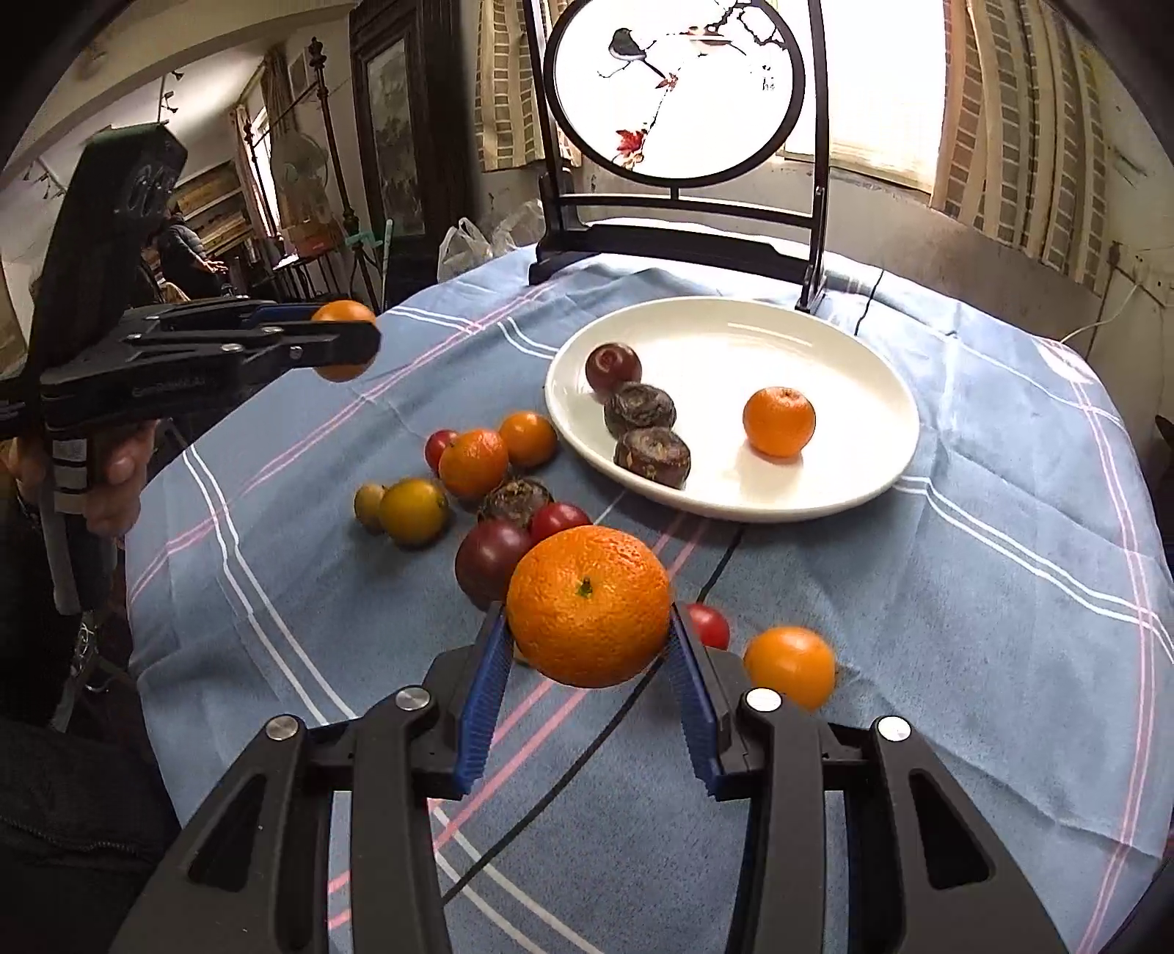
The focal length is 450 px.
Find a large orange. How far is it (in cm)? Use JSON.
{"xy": [475, 461], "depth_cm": 24.1}
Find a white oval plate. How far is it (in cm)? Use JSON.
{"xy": [711, 352], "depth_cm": 35.2}
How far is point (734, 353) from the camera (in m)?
0.348
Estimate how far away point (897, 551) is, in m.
0.205
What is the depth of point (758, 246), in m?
0.418
